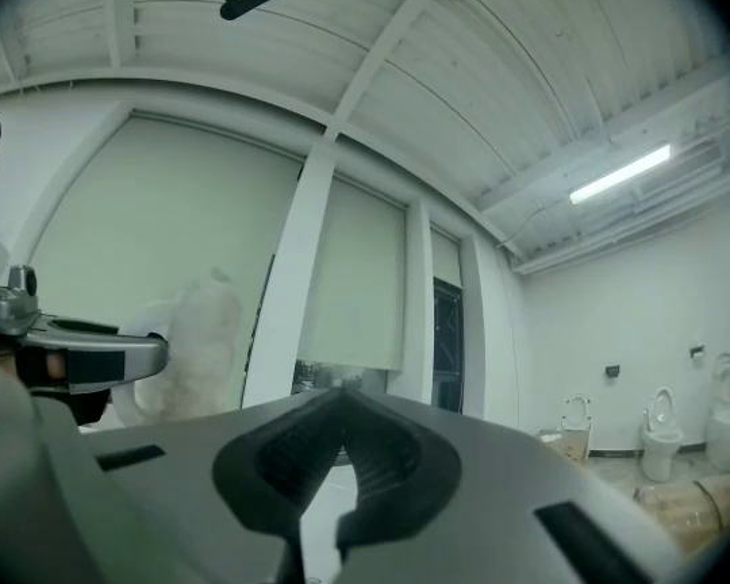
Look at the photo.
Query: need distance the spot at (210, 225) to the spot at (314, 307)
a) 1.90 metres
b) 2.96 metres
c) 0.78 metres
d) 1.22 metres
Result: c)
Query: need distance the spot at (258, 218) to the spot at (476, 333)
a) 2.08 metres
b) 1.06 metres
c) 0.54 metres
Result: a)
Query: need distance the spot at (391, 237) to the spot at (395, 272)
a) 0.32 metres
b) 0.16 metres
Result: a)
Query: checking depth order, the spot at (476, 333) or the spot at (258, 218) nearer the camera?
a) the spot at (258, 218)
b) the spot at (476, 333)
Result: a)
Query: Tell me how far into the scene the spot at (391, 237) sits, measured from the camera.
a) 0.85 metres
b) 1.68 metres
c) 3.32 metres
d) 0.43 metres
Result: b)
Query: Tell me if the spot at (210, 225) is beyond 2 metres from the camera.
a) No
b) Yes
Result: a)
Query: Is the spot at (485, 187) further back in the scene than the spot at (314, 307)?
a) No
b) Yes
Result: b)
